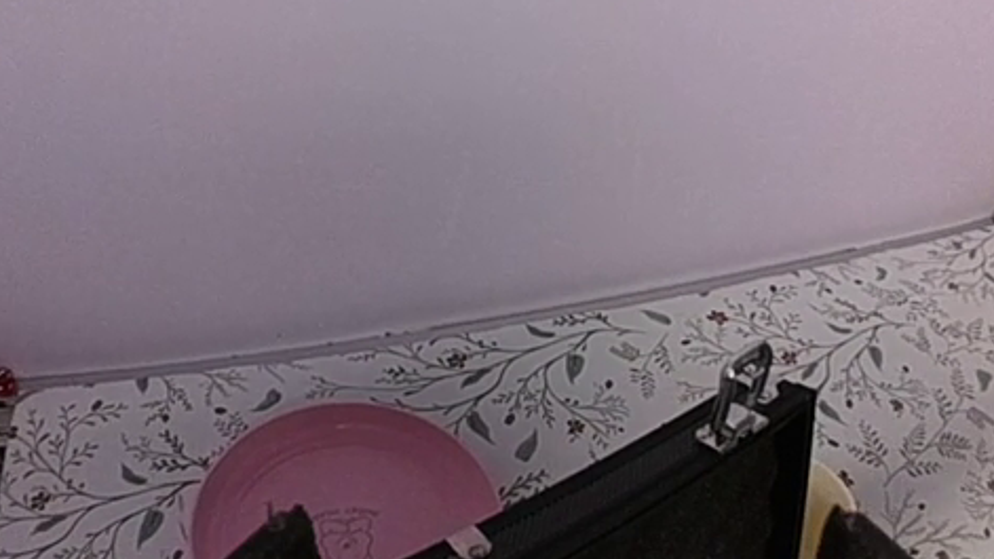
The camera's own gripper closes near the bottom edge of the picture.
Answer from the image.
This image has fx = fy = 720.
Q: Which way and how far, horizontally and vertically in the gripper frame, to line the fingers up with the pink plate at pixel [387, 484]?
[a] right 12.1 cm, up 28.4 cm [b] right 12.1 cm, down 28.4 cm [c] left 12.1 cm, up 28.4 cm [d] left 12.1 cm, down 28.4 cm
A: d
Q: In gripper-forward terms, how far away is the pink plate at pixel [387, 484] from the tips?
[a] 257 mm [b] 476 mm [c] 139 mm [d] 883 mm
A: a
